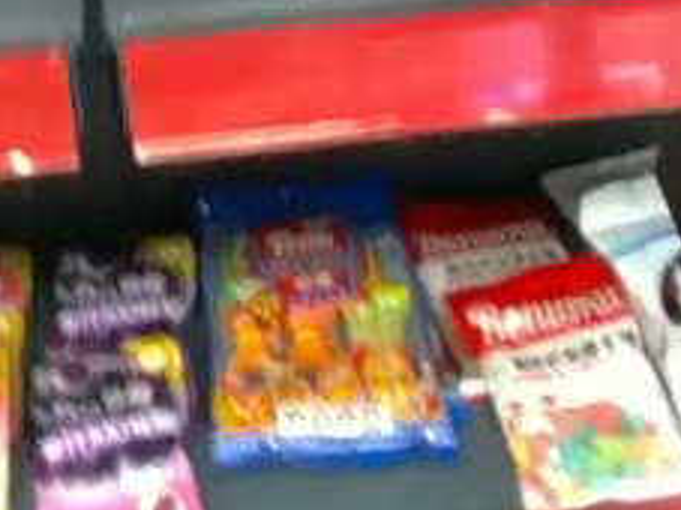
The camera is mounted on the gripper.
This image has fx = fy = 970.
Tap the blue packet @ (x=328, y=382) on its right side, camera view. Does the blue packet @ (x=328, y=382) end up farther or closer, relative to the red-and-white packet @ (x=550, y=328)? farther
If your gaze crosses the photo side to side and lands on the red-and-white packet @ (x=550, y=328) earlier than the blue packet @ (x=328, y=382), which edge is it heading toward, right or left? left
